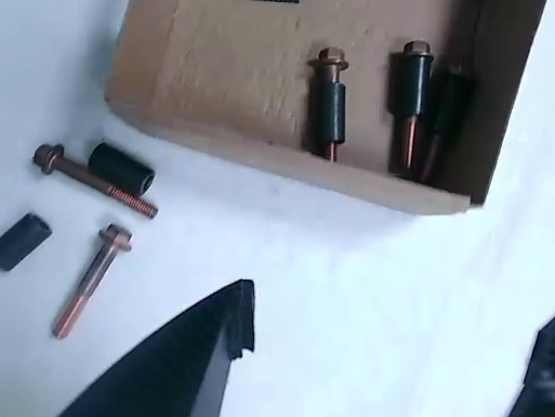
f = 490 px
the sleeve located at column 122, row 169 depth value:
0.279m.
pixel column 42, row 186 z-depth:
0.291m.
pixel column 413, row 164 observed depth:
0.295m.
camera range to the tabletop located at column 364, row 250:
0.298m.
